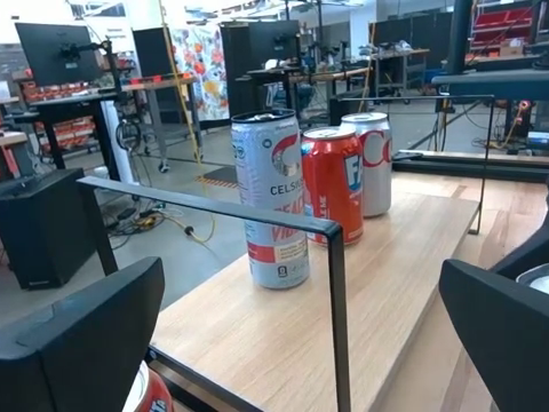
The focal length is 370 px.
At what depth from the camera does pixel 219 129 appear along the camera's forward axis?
5.145 m

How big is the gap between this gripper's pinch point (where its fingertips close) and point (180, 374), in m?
0.213

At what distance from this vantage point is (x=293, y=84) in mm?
4202

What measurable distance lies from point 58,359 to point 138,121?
5.063 m

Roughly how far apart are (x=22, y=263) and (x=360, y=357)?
268.9 centimetres

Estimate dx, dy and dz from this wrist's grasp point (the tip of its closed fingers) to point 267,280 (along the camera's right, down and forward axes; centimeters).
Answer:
(-1.6, 5.0, 23.5)

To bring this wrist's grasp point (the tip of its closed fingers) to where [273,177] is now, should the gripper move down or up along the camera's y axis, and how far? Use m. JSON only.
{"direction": "up", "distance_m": 0.044}

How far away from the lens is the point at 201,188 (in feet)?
11.399

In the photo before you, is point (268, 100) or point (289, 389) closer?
point (289, 389)

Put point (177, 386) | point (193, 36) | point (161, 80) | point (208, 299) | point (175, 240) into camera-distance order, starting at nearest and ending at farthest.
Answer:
point (177, 386)
point (208, 299)
point (175, 240)
point (161, 80)
point (193, 36)

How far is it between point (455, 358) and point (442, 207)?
212 millimetres

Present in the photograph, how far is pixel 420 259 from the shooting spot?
35.8cm

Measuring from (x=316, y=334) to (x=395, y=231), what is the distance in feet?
0.608

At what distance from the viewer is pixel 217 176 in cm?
376.0

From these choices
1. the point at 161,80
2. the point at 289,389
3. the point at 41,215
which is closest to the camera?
the point at 289,389

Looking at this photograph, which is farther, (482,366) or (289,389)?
(289,389)

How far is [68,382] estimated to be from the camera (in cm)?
6.3

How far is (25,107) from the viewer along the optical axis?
2.922 m

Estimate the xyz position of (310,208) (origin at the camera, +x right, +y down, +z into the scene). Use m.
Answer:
(0.040, 0.003, 0.412)

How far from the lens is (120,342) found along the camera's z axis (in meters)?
0.081

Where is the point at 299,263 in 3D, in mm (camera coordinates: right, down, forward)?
(23, 55, 353)

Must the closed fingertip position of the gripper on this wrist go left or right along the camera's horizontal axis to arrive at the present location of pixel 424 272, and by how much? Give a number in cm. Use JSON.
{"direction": "right", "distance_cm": 12.8}

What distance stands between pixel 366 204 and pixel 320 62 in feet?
14.103

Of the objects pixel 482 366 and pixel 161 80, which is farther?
pixel 161 80

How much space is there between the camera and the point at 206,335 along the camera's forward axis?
0.956ft

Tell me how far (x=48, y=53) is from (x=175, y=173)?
5.865ft

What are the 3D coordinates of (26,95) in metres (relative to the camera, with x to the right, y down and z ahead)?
(-2.115, -0.943, 3.117)
